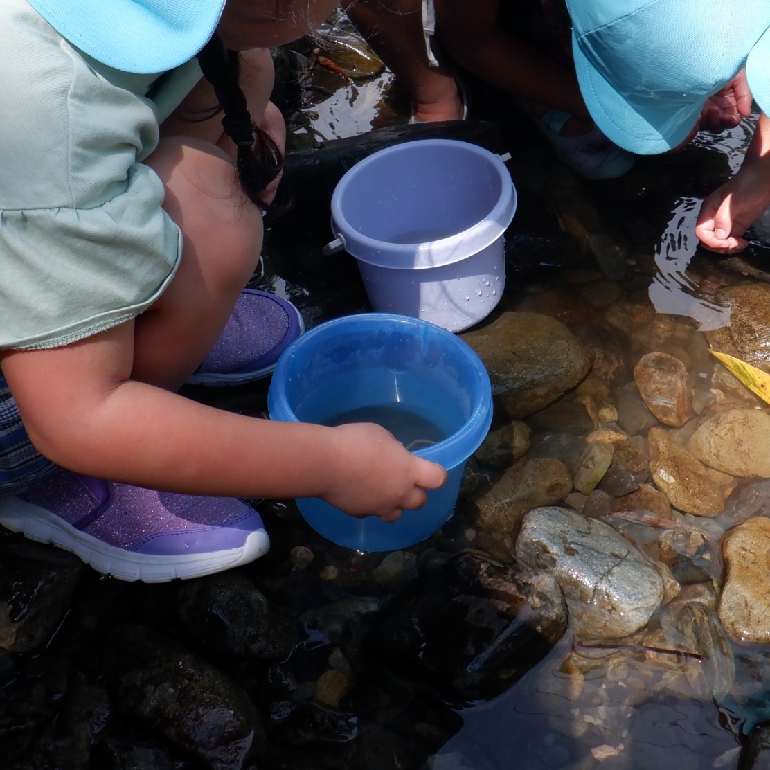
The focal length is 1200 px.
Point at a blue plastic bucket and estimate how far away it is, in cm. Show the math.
Location: (386, 383)
Endpoints: (356, 316), (428, 535)
Apparent size = sqrt((428 - 356)**2 + (535 - 316)**2) = 231 px
Physical size ~ 15.8 cm
Distance = focal length * physical size / apparent size = 1200 * 15.8 / 231 = 82.1 cm
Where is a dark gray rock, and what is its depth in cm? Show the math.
Location: (471, 627)
Endpoints: (370, 647), (565, 606)
Apparent size = sqrt((565 - 370)**2 + (647 - 606)**2) = 199 px
Physical size ~ 12.2 cm
Distance = focal length * physical size / apparent size = 1200 * 12.2 / 199 = 73.6 cm
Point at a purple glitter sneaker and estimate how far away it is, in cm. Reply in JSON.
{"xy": [136, 525], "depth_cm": 76.9}
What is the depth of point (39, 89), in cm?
56.8
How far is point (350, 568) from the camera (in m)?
0.791
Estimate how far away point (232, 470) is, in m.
0.656
